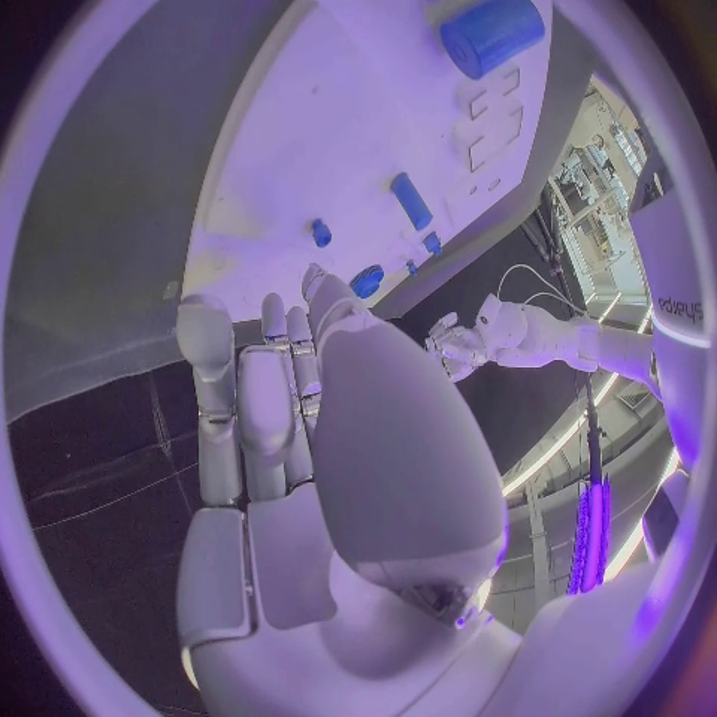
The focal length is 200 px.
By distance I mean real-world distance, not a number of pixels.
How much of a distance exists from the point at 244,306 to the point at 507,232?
779 mm

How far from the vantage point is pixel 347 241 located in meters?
0.20

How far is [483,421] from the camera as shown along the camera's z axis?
958 millimetres

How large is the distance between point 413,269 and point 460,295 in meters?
0.54

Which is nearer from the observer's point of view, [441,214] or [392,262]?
[441,214]

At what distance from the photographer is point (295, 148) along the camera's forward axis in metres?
0.09

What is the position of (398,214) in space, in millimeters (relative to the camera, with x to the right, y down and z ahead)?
(50, -124, 195)

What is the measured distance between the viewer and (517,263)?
0.57m

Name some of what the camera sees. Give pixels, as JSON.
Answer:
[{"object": "large blue cylinder", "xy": [489, 33]}]

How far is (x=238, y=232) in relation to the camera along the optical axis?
110 millimetres

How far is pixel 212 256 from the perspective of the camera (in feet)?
0.40

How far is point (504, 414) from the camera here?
2.974ft

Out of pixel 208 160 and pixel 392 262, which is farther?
pixel 392 262

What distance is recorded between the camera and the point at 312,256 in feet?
0.63

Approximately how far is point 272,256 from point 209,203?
0.08m

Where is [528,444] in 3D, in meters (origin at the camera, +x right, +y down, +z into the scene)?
(1.017, 0.399, 0.864)

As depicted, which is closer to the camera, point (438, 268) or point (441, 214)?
point (441, 214)

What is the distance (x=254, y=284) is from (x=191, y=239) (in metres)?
0.08
